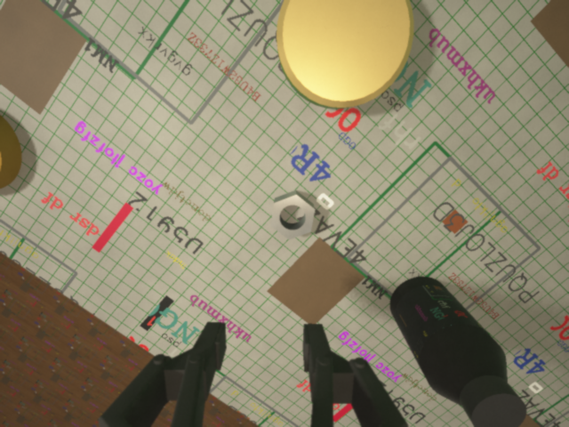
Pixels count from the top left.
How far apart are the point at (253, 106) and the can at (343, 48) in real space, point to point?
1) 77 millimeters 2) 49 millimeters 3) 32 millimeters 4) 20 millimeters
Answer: 1
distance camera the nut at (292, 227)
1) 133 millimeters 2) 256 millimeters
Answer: 2
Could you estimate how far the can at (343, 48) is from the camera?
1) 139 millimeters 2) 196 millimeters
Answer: 2
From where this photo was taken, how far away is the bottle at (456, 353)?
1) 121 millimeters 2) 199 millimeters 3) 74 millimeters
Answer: 2
